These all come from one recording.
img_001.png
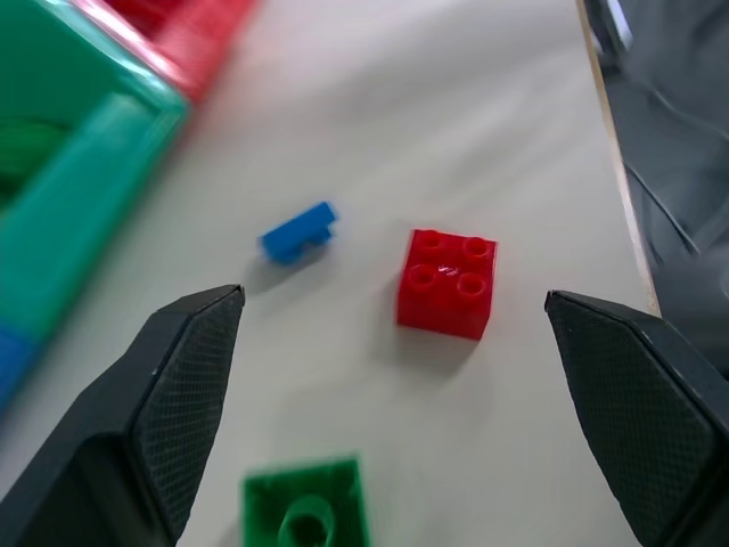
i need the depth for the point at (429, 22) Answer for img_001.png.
Approximately 27.6 centimeters.
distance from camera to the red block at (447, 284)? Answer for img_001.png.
About 15.6 centimeters.
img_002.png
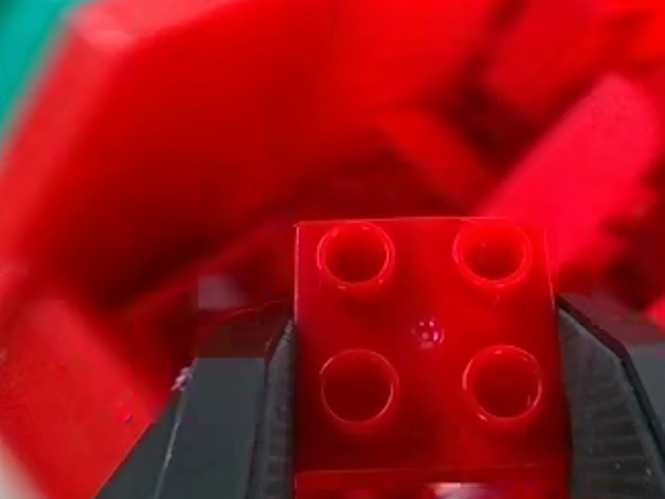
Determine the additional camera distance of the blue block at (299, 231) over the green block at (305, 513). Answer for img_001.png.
It's 6.8 centimeters deeper.
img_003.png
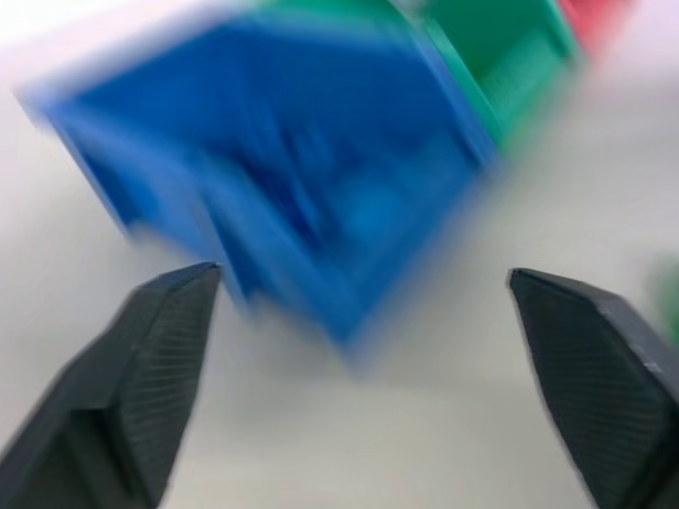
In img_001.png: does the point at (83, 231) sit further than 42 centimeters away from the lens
no
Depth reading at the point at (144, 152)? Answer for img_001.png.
19.4 centimeters, roughly.
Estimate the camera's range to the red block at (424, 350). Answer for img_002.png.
Depth: 9.1 centimeters.
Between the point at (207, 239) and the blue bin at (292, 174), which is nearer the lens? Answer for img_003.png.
Pretty sure it's the point at (207, 239).
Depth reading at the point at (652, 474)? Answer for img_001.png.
6.7 centimeters or so.
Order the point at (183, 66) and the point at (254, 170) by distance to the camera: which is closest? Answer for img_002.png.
That's the point at (183, 66).
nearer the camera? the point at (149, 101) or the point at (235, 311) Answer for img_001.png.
Pretty sure it's the point at (235, 311).
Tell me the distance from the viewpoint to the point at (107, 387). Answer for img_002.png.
Close to 11.9 centimeters.
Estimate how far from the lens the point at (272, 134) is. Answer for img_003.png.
Somewhere near 24.9 centimeters.
